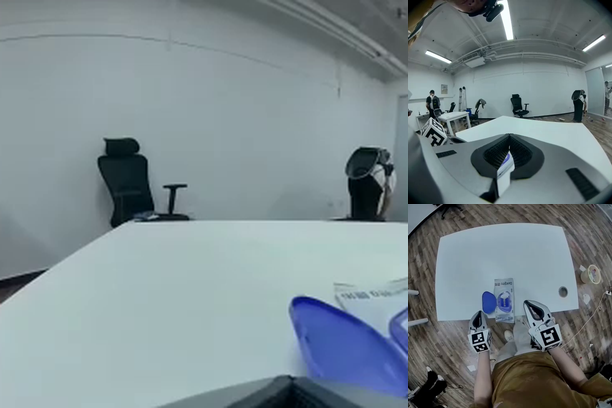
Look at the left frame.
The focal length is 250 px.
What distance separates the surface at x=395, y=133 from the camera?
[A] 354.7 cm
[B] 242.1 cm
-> [A] 354.7 cm
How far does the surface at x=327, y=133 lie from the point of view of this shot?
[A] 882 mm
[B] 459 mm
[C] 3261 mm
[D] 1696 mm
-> [C] 3261 mm
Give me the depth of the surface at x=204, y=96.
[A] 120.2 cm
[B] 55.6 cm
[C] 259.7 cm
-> [C] 259.7 cm
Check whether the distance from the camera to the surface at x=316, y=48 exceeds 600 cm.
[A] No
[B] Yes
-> [A] No
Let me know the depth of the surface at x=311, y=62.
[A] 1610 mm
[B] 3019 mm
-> [B] 3019 mm
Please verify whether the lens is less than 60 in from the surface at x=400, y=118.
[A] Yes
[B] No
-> [B] No
